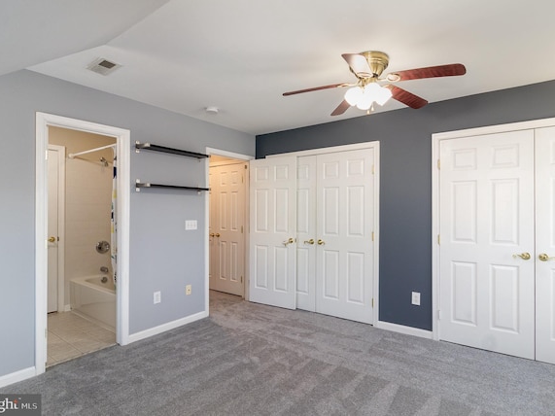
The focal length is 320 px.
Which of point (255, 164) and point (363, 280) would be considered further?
point (255, 164)

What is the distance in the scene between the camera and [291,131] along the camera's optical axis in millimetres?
4344

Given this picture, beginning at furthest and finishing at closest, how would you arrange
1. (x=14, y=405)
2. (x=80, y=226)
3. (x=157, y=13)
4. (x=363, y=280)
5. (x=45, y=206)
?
1. (x=80, y=226)
2. (x=363, y=280)
3. (x=45, y=206)
4. (x=14, y=405)
5. (x=157, y=13)

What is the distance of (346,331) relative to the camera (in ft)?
11.2

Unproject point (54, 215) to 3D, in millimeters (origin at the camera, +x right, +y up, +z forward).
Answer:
(-2890, -95, 4175)

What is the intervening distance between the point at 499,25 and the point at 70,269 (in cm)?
516

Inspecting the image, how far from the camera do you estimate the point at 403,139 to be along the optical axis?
11.2 feet

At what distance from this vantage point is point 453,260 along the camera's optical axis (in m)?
3.13

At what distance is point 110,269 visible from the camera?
14.2ft

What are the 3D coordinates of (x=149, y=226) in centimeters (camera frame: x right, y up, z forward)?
(-135, -20, 335)

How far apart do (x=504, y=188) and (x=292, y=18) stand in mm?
2445

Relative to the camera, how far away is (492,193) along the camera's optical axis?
293 centimetres

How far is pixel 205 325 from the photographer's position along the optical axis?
144 inches

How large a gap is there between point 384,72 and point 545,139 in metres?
1.55

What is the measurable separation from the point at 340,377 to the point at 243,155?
3071 millimetres

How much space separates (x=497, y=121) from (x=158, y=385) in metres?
3.68

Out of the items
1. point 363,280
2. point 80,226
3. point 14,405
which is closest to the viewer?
point 14,405

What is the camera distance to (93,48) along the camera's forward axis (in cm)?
216

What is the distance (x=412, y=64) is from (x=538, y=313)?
2.41m

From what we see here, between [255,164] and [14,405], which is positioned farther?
[255,164]

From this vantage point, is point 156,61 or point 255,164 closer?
point 156,61

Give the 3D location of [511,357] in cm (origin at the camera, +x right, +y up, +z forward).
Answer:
(212, -135, 280)

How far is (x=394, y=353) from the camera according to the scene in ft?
9.54
